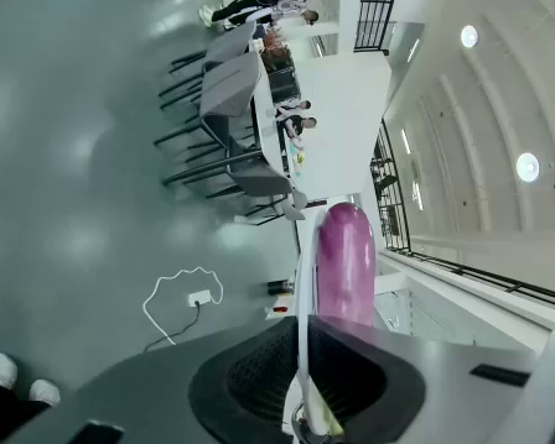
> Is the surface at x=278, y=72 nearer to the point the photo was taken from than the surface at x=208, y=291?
no
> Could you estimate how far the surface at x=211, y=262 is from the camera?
~1.70 metres
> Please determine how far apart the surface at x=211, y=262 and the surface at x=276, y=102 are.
~4.07 metres
